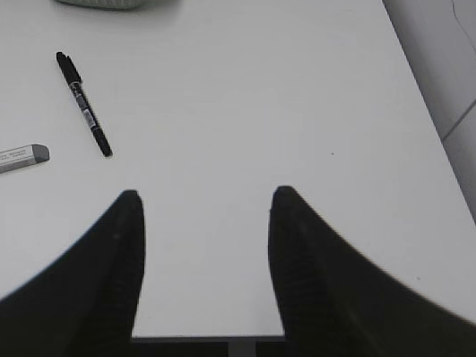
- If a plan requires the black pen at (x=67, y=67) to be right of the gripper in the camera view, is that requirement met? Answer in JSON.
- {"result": "no"}
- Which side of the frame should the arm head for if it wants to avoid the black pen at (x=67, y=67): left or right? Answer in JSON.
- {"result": "right"}
